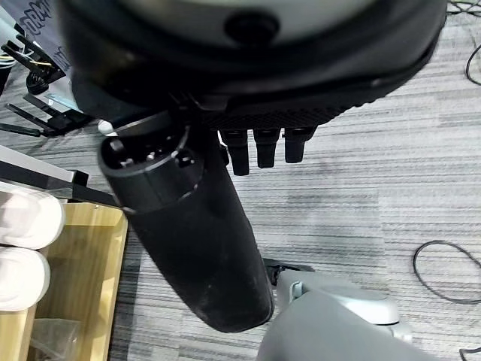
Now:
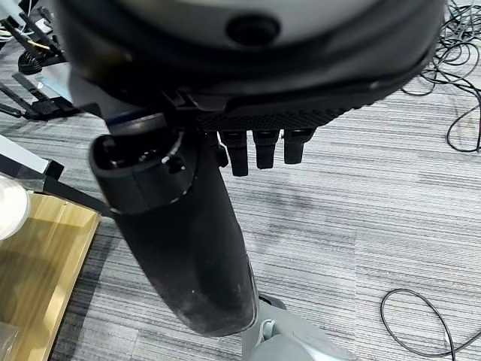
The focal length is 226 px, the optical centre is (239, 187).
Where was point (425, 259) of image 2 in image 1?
[456, 205]
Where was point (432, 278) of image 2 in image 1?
[465, 223]
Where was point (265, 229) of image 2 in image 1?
[284, 201]
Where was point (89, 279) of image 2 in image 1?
[130, 271]
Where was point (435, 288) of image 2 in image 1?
[469, 233]
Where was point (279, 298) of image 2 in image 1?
[307, 264]
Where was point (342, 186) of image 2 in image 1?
[357, 146]
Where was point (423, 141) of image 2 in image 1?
[440, 82]
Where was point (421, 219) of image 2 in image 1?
[447, 164]
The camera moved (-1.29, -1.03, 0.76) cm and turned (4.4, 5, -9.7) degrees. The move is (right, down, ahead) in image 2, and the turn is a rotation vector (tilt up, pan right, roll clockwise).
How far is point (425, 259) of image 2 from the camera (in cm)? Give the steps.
Same point in image 1: (456, 205)
Lens distortion: small
With the camera's turn undone = (456, 205) rotated by (-4.4, -5, 9.7) degrees = (417, 253)
Disparity in x = 417 - 425 = -8 px, too small to triangulate
Depth ≈ 50.5 cm
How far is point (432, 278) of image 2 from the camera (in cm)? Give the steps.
Same point in image 1: (465, 223)
Lens distortion: small
With the camera's turn undone = (465, 223) rotated by (-4.4, -5, 9.7) degrees = (423, 272)
Disparity in x = 423 - 432 = -9 px, too small to triangulate
Depth ≈ 48.9 cm
